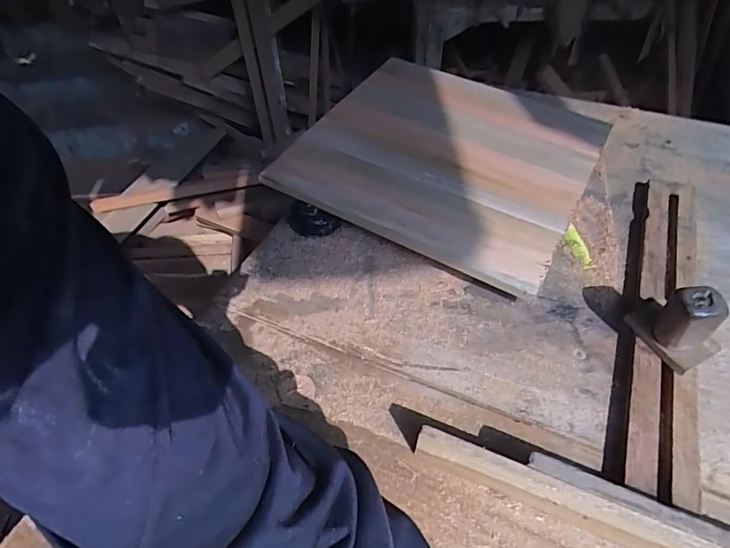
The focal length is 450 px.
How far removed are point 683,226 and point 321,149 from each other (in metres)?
0.47

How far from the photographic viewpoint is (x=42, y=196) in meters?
0.17

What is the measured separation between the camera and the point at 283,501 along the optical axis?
0.573 ft

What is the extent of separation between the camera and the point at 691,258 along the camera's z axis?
1.719 ft

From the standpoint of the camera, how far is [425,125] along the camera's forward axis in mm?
668

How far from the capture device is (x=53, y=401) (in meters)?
0.15

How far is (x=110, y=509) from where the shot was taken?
0.507 feet

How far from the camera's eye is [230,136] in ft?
7.65

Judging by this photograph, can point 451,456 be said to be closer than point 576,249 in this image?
Yes

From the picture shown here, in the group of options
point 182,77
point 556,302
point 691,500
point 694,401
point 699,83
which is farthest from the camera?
point 182,77

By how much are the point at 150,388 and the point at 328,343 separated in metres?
0.32

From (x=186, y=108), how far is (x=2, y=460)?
2458 millimetres

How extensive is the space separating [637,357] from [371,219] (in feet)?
1.02

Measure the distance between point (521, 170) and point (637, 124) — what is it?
274mm

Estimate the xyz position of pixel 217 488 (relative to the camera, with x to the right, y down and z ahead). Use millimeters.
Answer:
(-55, 79, 167)

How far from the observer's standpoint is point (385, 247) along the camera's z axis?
1.862ft

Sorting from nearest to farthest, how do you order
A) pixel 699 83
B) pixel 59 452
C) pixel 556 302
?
pixel 59 452 → pixel 556 302 → pixel 699 83

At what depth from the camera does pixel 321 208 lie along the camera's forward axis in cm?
57.1

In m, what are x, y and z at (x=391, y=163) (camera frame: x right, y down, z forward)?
(0.035, -0.148, 0.608)

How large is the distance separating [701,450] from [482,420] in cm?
18.7

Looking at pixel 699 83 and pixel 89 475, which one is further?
pixel 699 83

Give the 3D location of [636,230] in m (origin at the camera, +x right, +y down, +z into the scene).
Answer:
(0.337, -0.054, 0.563)

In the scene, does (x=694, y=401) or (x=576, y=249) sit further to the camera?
(x=576, y=249)
